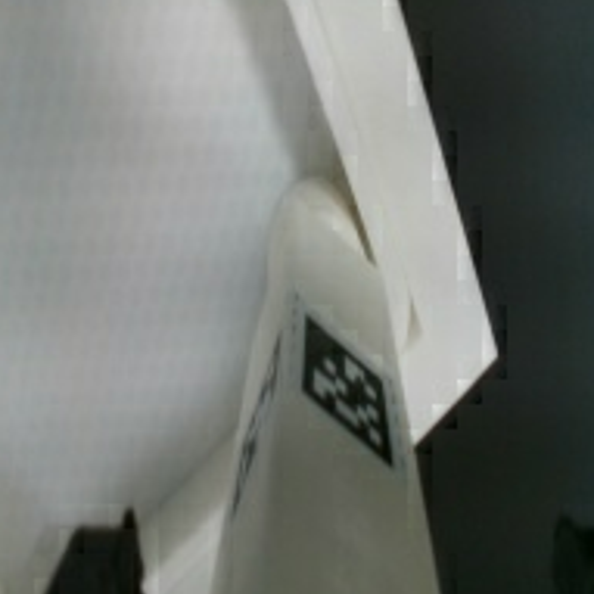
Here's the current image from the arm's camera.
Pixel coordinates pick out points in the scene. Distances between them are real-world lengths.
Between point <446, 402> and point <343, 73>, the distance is 7.5 centimeters.
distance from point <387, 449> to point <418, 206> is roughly 7.1 centimeters
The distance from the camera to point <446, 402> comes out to 17.2 centimeters.
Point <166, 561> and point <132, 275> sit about 6.1 centimeters from each other.
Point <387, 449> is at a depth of 9.7 centimeters.
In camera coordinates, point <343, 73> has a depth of 14.5 centimeters.
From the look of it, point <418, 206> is 15.6 centimeters from the camera.
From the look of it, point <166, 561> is 18.4 centimeters from the camera.
